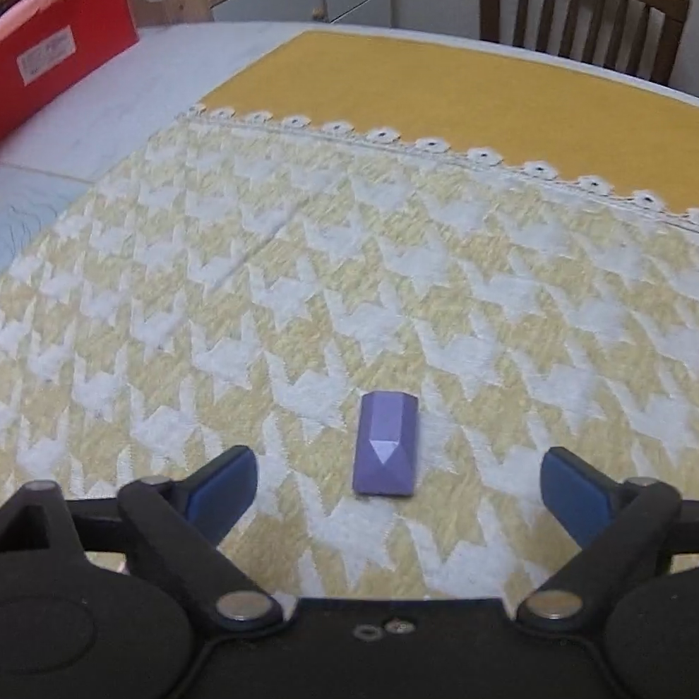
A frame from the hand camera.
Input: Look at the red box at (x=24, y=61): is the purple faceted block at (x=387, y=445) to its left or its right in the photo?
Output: Right
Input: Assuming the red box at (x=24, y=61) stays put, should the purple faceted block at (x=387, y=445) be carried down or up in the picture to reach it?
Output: Up
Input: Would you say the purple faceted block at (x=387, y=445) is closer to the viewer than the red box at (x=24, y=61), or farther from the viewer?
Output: Closer
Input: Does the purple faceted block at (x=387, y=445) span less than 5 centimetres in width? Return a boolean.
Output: True
